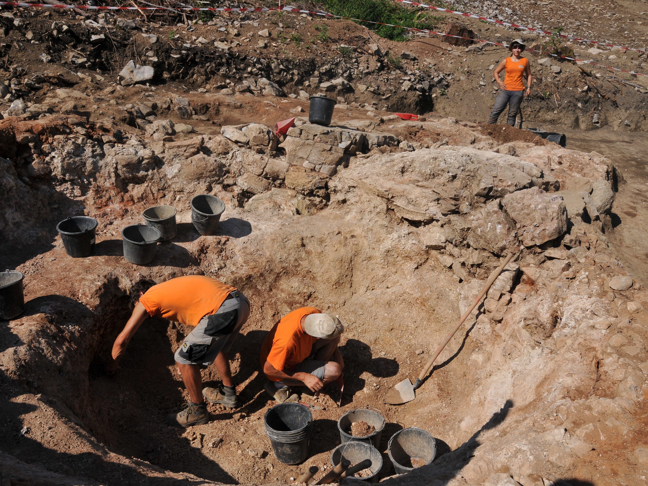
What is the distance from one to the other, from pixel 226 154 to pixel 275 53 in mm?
4340

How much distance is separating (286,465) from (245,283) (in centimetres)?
194

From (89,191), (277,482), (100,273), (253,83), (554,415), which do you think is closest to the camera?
(554,415)

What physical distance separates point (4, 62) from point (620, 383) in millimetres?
9234

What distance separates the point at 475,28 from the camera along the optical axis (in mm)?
11438

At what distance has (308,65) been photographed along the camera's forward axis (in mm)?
8812

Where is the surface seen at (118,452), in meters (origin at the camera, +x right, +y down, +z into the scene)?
(-1.56, 1.59, 3.08)

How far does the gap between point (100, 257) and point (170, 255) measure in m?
0.67

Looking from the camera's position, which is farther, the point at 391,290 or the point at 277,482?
the point at 391,290

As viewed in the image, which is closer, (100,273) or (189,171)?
(100,273)

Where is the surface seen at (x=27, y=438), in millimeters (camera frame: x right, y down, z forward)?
(-1806, 1193, 2480)

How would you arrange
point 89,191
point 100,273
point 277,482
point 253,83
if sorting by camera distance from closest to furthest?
1. point 277,482
2. point 100,273
3. point 89,191
4. point 253,83

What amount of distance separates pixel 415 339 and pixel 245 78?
615cm

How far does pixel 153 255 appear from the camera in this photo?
4258 mm

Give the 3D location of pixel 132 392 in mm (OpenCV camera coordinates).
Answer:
(-1742, 1364, 3711)

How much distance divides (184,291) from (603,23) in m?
16.5

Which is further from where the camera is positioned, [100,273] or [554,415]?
[100,273]

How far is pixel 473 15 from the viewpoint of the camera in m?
12.7

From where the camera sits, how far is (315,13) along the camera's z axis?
34.5ft

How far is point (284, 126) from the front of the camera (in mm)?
5707

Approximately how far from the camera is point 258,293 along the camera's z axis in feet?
15.4

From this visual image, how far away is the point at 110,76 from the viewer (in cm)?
735

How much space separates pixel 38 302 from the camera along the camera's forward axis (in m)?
3.46
